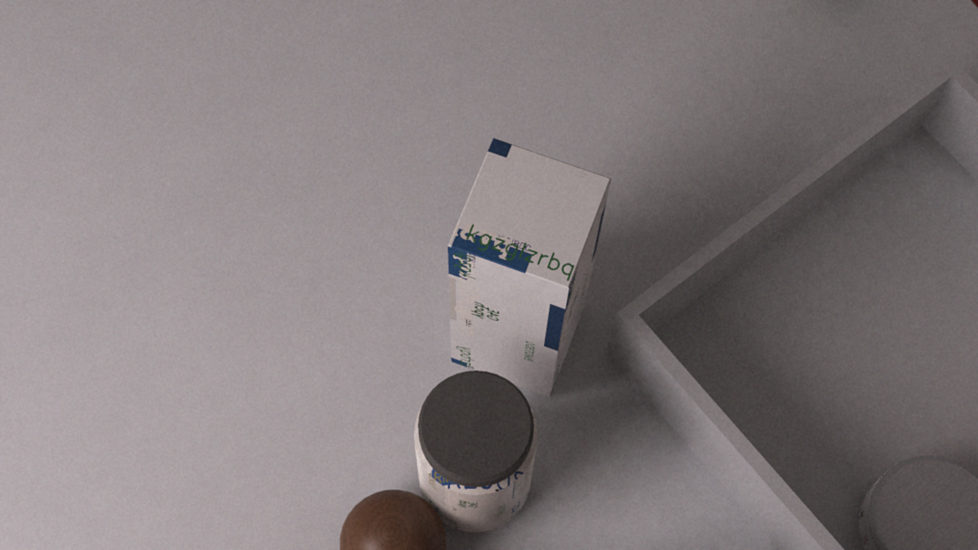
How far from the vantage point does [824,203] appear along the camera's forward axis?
1060 mm

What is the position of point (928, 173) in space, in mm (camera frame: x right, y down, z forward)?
(315, -72, 1069)

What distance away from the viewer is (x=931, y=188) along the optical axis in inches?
41.94

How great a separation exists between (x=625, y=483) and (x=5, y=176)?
486mm

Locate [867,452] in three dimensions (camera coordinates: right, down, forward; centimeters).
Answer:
(25.2, 11.8, 99.3)

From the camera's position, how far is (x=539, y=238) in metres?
0.827

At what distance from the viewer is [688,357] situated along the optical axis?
3.333 feet

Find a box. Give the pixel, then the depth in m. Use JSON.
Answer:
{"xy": [523, 264], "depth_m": 0.822}

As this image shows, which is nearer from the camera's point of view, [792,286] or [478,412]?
[478,412]

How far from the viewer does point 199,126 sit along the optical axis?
1079mm

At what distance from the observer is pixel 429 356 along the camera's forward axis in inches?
40.03

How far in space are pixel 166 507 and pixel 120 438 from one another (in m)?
0.057

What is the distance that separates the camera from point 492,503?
0.898 meters

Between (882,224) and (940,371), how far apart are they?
11.2cm

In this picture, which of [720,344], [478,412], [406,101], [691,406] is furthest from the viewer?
[406,101]

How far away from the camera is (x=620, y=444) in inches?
39.20

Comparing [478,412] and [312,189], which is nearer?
[478,412]

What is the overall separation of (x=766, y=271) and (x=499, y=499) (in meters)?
0.274
